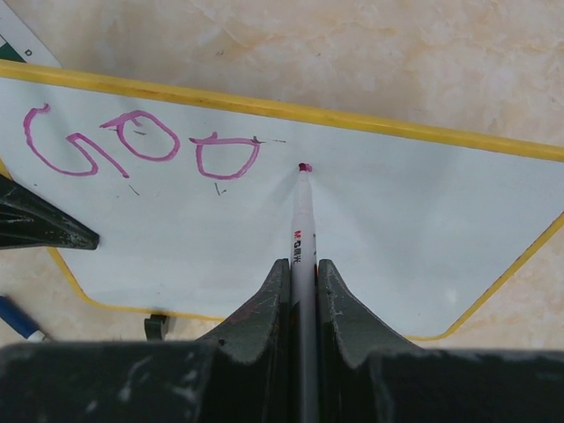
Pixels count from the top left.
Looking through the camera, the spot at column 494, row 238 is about twenty-one centimetres away.
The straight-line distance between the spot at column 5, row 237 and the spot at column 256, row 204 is fifteen centimetres.
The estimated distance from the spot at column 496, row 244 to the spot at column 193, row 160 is eighteen centimetres.
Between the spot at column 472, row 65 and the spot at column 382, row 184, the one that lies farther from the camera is the spot at column 472, row 65.
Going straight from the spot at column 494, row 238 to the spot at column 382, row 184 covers eight centimetres.
